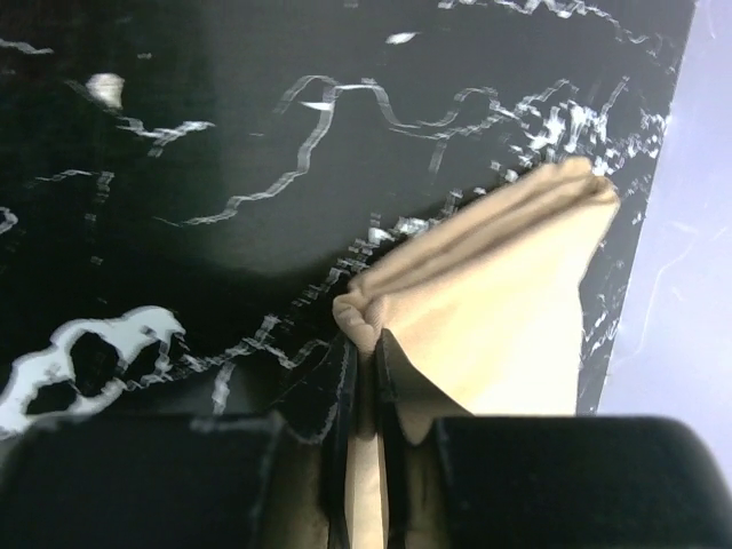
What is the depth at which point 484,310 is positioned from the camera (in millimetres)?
194

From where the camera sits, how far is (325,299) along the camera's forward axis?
0.157 metres

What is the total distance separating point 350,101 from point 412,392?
0.094m

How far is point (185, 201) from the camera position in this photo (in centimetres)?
11.1

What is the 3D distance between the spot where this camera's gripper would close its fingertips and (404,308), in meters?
0.018

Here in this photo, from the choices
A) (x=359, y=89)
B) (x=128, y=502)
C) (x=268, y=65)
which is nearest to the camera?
(x=128, y=502)

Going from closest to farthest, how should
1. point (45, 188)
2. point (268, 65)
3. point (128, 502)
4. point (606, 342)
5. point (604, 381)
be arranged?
point (128, 502) < point (45, 188) < point (268, 65) < point (606, 342) < point (604, 381)

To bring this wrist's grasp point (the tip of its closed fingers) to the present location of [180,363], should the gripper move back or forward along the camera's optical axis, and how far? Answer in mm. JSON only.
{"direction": "back", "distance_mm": 27}

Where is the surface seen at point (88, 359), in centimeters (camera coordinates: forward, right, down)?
(10.4, -6.6, 1.9)

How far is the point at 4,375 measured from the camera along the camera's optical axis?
0.305 feet

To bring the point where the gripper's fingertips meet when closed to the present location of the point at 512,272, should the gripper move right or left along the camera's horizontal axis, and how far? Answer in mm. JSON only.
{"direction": "right", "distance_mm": 66}

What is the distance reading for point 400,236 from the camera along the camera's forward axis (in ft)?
0.583

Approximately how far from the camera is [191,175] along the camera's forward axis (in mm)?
110

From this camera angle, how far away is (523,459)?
3.2cm

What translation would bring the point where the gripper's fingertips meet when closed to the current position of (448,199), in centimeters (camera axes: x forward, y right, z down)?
(4.6, 3.6, -5.4)

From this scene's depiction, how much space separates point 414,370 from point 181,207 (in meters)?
0.069

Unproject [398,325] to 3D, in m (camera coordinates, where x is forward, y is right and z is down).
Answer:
(0.156, 0.010, 0.016)

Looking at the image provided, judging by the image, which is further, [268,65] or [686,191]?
[686,191]

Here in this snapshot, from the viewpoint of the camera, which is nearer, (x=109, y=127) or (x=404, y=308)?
(x=109, y=127)

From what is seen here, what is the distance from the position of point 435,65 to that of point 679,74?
395 millimetres

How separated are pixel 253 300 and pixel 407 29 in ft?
0.339

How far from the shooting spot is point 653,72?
364mm

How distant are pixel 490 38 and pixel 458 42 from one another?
24mm

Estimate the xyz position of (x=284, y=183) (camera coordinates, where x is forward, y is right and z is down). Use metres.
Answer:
(0.131, -0.025, -0.028)

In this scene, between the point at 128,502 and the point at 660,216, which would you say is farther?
the point at 660,216

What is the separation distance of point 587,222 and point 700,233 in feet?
1.000

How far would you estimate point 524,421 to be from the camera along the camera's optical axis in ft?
0.113
